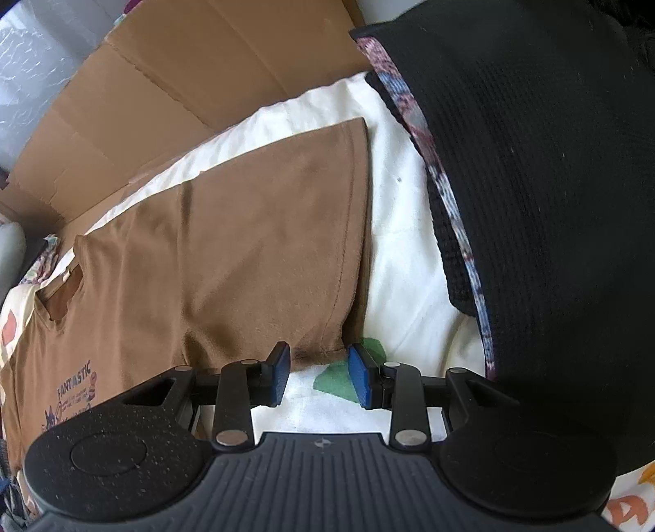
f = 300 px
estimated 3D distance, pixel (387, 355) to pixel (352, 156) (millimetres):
152
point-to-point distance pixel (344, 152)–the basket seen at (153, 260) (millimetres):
not in view
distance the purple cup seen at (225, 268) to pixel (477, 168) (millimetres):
not visible
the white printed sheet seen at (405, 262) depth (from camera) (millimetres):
176
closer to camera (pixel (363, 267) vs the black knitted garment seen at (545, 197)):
black knitted garment seen at (545, 197)
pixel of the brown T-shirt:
(229, 254)
